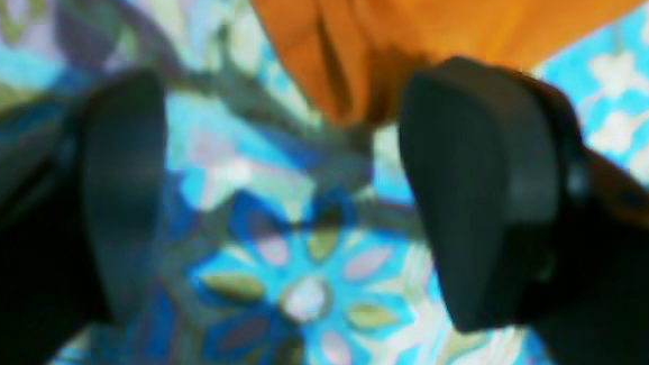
Tell me the distance between the camera and the spot at (x=272, y=350). Answer in a sentence. The spot at (x=272, y=350) sits 188 millimetres from the camera.
Please report the distance between the lens and the spot at (x=167, y=100). Answer in a sentence. From the viewpoint of this photo, the spot at (x=167, y=100) is 150 millimetres away.
Distance from the spot at (x=167, y=100) to the spot at (x=272, y=350)? Answer in a sentence. The spot at (x=272, y=350) and the spot at (x=167, y=100) are 84 millimetres apart.
depth check: the spot at (x=349, y=10) vs the spot at (x=416, y=258), which is farther
Answer in a sentence. Of the spot at (x=349, y=10) and the spot at (x=416, y=258), the one farther from the camera is the spot at (x=416, y=258).
How far off is the spot at (x=473, y=317) from whoever took this picture? Answer in a sentence. The range from the camera to the spot at (x=473, y=317) is 93 millimetres.
